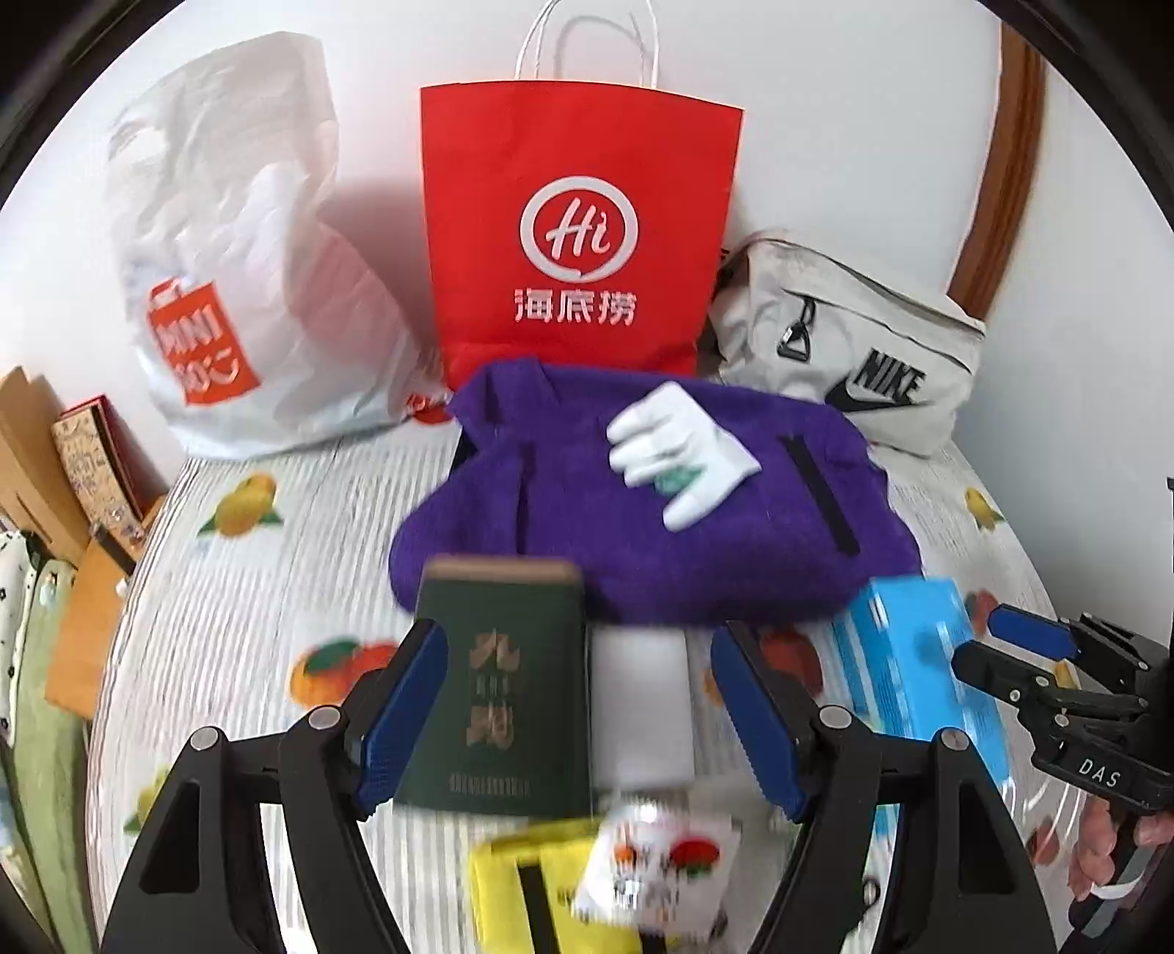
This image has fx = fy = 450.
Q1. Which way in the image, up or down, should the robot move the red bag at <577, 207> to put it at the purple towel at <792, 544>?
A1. down

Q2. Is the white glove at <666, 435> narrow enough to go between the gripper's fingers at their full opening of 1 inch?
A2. no

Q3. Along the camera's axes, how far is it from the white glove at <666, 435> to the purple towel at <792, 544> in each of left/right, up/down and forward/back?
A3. right by 3.7 inches, down by 3.1 inches and back by 0.5 inches

